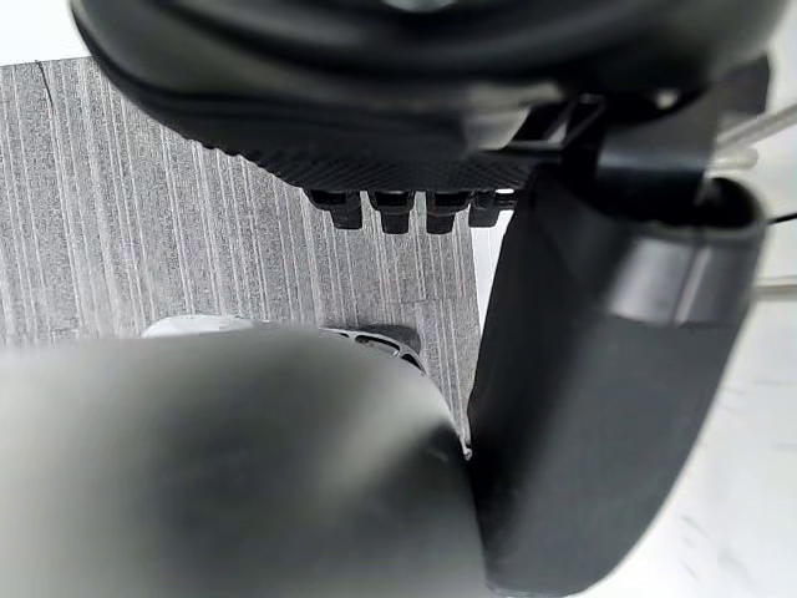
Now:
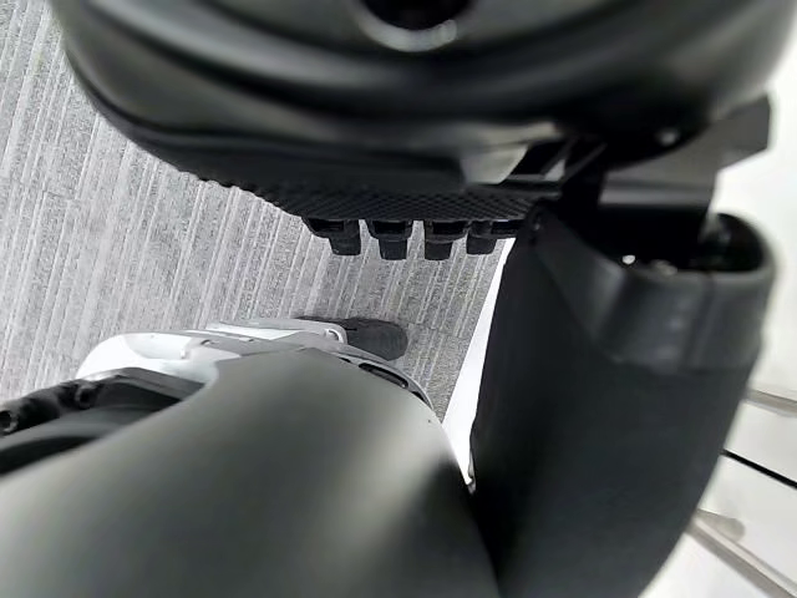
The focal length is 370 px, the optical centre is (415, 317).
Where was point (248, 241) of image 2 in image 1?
[241, 294]
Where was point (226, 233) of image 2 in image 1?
[220, 296]
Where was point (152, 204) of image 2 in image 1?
[147, 300]
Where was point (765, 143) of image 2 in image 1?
moved
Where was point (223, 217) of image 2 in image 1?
[211, 283]
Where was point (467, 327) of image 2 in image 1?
[467, 283]
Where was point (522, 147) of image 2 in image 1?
moved
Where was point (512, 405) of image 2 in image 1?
on the gripper
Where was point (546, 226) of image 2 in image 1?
on the gripper
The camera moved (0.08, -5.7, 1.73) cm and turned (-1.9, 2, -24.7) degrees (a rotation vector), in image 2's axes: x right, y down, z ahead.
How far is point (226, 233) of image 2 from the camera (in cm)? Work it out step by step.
In image 1: (220, 296)
Lens distortion: small
With the camera's turn undone = (220, 296) rotated by (1.9, -2, 24.7) degrees = (232, 199)
Shift in y = 199 − 233 = -34 px
Pixels from centre = 199 − 317 = -118 px
Depth = (focal length × move down − pixels from centre × move ahead) ÷ shift = (370 × (-5.7) − (-118) × 1.73) ÷ (-34) = (-2109 − (-204.14)) ÷ (-34) = -1904.86 ÷ (-34) = 56.0 cm
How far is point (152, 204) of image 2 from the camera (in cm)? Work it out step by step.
In image 1: (147, 300)
Lens distortion: small
With the camera's turn undone = (147, 300) rotated by (1.9, -2, 24.7) degrees = (161, 170)
Shift in y = 170 − 204 = -34 px
Pixels from centre = 170 − 317 = -147 px
Depth = (focal length × move down − pixels from centre × move ahead) ÷ shift = (370 × (-5.7) − (-147) × 1.73) ÷ (-34) = (-2109 − (-254.31)) ÷ (-34) = -1854.69 ÷ (-34) = 54.5 cm
